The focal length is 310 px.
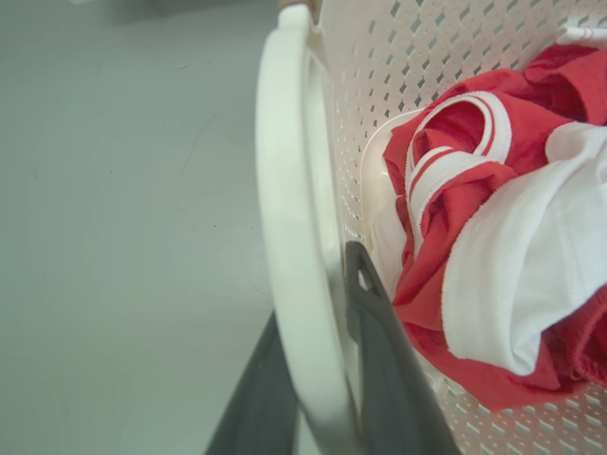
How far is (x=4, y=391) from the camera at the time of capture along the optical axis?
0.769ft

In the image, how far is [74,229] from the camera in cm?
24.4

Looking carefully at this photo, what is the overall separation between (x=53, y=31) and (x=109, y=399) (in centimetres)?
29.5

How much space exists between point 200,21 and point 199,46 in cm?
2.0

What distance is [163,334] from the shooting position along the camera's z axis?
23.0cm

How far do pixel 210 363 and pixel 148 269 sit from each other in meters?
0.083

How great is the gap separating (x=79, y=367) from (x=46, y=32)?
0.269 m

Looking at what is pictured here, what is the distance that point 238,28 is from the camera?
246 mm

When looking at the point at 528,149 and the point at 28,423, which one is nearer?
the point at 528,149

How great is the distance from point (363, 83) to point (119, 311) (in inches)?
8.98

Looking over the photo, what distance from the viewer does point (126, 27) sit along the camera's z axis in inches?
9.95

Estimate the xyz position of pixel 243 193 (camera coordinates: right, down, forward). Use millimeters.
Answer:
(-43, -25, 234)

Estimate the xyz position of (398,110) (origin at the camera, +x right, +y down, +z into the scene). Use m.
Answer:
(0.057, -0.069, 0.180)

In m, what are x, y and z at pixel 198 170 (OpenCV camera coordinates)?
(-0.077, -0.043, 0.239)

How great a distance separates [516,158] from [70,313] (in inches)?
12.12

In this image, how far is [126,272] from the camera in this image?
237 mm

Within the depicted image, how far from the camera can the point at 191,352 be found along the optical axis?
227 millimetres

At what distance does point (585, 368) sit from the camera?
0.369 feet

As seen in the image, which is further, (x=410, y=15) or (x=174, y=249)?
(x=174, y=249)

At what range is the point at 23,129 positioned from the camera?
0.836 feet
